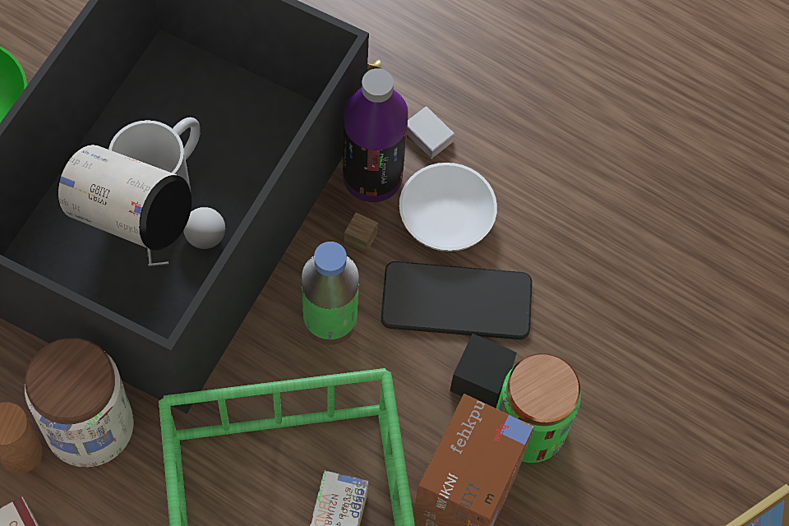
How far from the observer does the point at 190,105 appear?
1685 mm

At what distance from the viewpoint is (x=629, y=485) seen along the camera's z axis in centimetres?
152.8

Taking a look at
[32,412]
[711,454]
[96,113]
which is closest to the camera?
[32,412]

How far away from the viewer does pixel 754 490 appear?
1.53m

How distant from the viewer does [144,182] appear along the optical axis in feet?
4.73

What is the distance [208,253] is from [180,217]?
0.14m

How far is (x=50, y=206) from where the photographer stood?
1.63 m

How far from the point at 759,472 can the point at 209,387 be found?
551mm

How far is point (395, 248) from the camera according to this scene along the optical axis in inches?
64.00

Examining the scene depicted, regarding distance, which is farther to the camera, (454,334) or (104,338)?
(454,334)

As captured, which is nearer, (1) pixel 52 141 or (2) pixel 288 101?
(1) pixel 52 141

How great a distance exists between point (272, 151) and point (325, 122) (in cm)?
14.7

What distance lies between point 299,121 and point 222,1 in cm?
15.8

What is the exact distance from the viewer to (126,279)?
1596mm

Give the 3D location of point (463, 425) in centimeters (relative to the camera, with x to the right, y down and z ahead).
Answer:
(6.1, 14.3, 137.7)

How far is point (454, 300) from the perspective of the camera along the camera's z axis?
62.77 inches

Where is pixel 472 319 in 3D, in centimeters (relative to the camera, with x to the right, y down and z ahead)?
(7.9, 5.7, 158.6)
